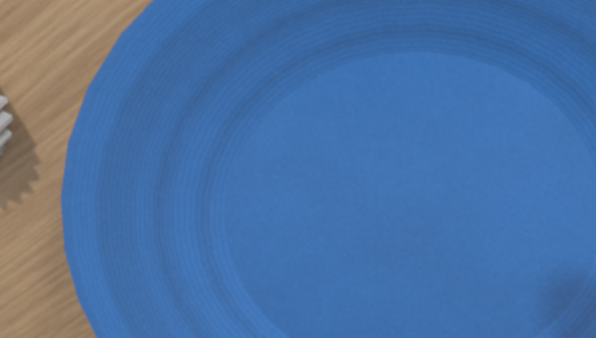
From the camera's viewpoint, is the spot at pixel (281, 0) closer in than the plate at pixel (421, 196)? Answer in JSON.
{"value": true}

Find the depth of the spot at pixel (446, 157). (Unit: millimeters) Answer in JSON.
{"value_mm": 244}

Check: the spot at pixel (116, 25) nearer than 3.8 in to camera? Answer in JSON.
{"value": false}

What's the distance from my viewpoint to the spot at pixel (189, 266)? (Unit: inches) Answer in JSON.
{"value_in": 10.5}

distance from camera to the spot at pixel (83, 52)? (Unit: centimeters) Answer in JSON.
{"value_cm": 24.6}

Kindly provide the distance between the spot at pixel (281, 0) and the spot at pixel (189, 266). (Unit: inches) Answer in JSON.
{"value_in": 3.9}

